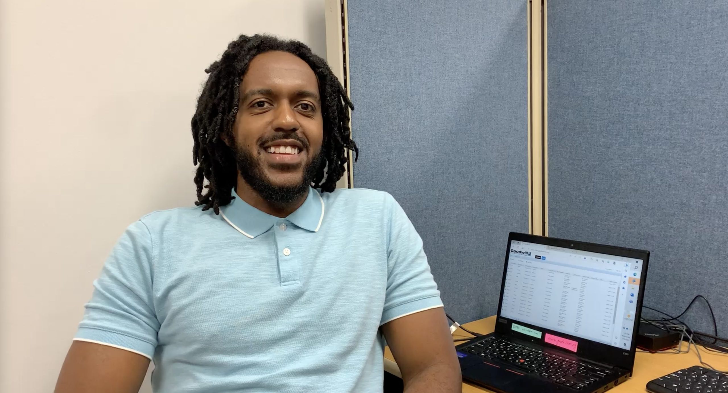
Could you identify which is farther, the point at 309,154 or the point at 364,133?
the point at 364,133

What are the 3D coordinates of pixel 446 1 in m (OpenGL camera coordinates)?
(0.21, 0.50, -1.39)

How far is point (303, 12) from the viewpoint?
1.34 m

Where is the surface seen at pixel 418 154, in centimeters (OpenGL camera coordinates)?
(14, 11, -135)

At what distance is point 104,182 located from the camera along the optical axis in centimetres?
109

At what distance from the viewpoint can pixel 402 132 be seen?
132 centimetres

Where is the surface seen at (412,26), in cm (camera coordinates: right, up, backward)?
(12, 42, -133)

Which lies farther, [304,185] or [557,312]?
[557,312]

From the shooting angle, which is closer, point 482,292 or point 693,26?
point 693,26

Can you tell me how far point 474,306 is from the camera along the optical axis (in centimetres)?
151

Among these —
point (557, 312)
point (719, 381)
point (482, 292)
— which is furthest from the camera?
point (482, 292)

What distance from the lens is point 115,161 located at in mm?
1105

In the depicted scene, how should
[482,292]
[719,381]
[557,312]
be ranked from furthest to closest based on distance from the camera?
[482,292] > [557,312] > [719,381]

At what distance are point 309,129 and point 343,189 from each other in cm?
17

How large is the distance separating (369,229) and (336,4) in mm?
522

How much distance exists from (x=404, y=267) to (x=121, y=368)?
1.73ft

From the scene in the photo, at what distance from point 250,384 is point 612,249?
2.63ft

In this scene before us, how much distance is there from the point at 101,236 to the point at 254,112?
41 centimetres

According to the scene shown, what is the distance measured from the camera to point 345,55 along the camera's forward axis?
1.21 meters

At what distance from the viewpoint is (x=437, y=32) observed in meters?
1.38

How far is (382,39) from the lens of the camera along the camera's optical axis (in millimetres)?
1270

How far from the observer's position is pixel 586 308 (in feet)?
3.89

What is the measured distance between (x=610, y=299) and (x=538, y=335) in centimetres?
19
